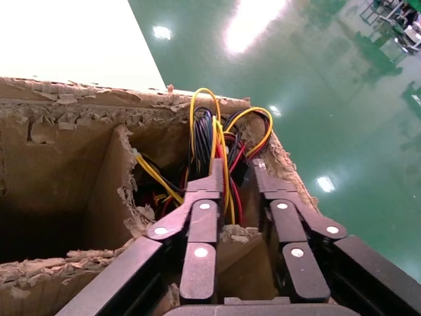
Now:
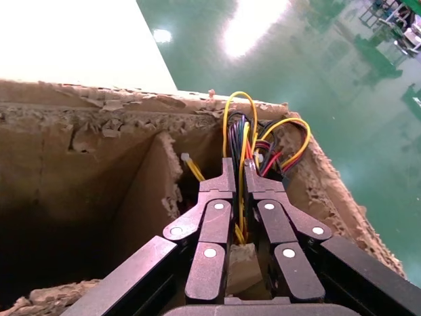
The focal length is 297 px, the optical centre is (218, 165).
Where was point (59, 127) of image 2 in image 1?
[14, 119]
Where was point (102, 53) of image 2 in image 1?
[90, 50]
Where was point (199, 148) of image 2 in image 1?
[161, 141]
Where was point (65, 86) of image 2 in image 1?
[17, 80]
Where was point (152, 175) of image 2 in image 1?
[112, 166]
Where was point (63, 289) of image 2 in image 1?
[5, 266]
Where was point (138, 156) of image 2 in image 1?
[99, 148]
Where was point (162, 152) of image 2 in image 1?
[119, 144]
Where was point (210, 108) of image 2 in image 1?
[168, 103]
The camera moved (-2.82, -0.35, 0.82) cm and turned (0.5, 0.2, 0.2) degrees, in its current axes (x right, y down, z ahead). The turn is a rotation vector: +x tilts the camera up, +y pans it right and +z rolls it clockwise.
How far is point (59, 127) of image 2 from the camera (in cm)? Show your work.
Match in image 1: (14, 119)
Lens distortion: small
Without the rotation = (14, 119) rotated by (-0.5, -0.2, -0.2) degrees = (13, 122)
Shift in x = 13 − 59 = -46 px
Pixels from centre = 13 − 218 = -205 px
Depth = (focal length × move right − pixels from centre × move ahead) / shift = (297 × (-2.82) − (-205) × 0.82) / (-46) = (-837.54 − (-168.1)) / (-46) = -669.44 / (-46) = 14.6 cm
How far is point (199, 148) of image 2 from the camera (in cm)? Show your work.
Match in image 1: (161, 141)
Lens distortion: small
Without the rotation = (161, 141) rotated by (-0.5, -0.2, -0.2) degrees = (160, 144)
Shift in x = 160 − 199 = -39 px
Pixels from centre = 160 − 218 = -58 px
Depth = (focal length × move right − pixels from centre × move ahead) / shift = (297 × (-2.82) − (-58) × 0.82) / (-39) = (-837.54 − (-47.56)) / (-39) = -789.98 / (-39) = 20.3 cm
